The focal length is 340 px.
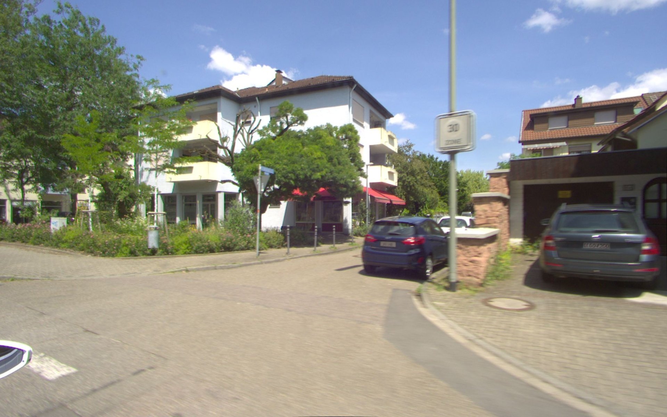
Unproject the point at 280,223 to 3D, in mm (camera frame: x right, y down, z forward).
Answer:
(-3893, 629, 24832)

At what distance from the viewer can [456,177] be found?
5028 centimetres

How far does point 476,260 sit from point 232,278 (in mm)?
5532

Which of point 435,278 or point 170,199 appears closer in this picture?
point 435,278

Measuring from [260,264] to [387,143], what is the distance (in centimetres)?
1855

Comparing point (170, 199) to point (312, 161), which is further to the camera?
point (170, 199)

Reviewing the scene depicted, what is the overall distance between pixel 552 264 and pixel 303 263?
701 centimetres

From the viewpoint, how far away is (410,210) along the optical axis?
33.3 metres

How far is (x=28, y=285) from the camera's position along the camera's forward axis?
7.46 m

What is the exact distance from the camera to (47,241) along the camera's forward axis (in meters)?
14.5

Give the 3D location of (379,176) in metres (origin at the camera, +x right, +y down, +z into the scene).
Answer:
(3.44, -2.79, 25.74)

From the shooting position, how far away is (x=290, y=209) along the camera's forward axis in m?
24.4

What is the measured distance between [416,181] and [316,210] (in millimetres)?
10404

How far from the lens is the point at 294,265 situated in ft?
34.5

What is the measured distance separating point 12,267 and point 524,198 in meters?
14.9

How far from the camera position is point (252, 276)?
8478mm

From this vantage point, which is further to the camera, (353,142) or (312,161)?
(353,142)

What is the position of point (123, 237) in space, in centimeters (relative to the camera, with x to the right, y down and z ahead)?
(-766, 78, 1240)

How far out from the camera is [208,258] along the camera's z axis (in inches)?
447

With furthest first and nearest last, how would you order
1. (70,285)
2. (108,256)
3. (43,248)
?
1. (43,248)
2. (108,256)
3. (70,285)

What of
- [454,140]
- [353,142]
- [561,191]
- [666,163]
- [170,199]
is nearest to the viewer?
[454,140]

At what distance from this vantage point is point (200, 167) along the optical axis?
24.0 m

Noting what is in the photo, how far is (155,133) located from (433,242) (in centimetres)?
1075
